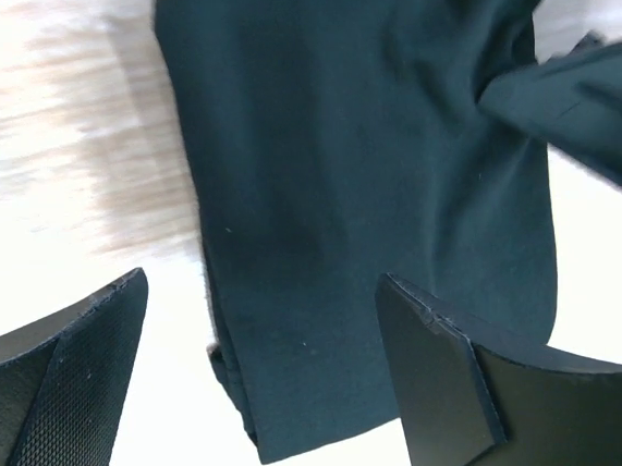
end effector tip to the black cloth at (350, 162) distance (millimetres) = 75
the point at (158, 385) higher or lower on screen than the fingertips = lower
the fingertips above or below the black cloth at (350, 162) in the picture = below
